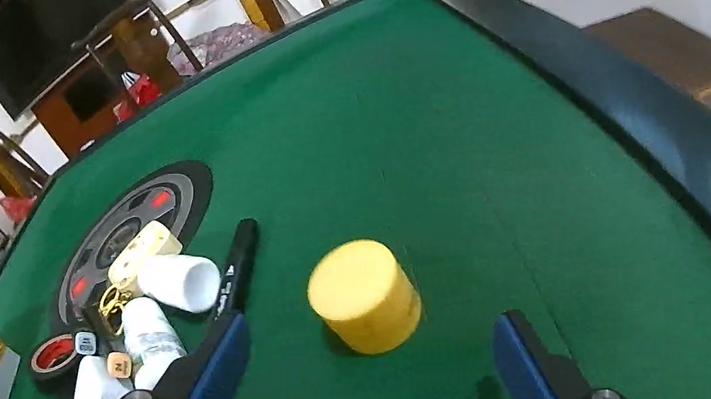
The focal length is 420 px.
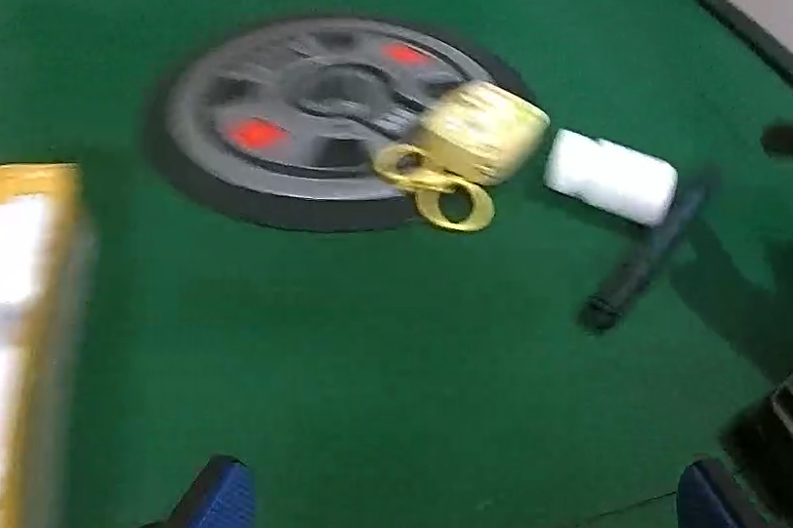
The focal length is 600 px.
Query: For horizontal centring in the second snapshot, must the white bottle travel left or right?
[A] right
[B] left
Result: B
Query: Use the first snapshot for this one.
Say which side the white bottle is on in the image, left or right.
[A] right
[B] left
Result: B
